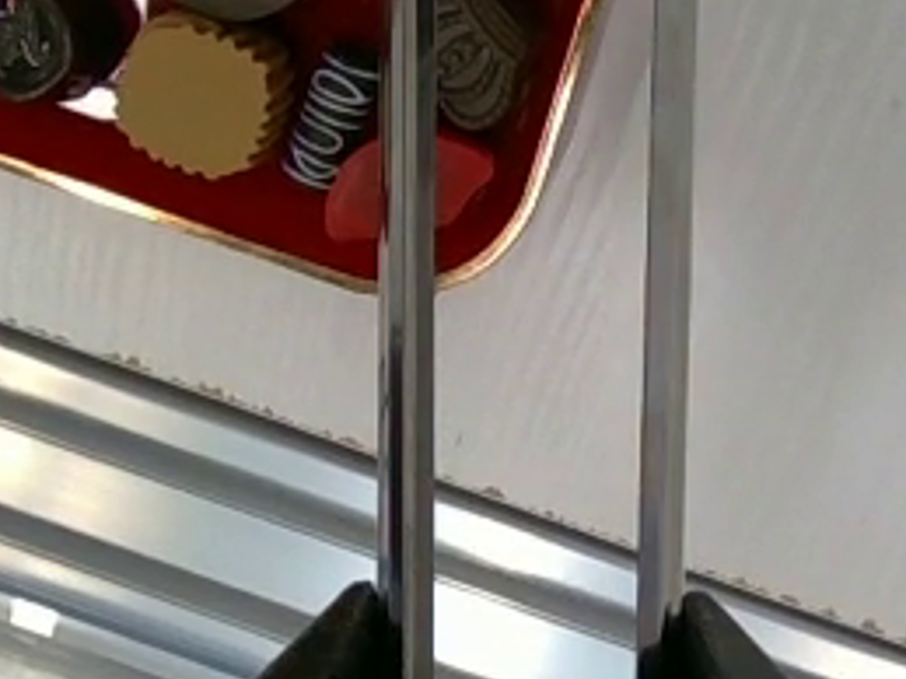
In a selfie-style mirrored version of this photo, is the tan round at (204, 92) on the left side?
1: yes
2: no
2
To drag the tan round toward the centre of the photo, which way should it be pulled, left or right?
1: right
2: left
1
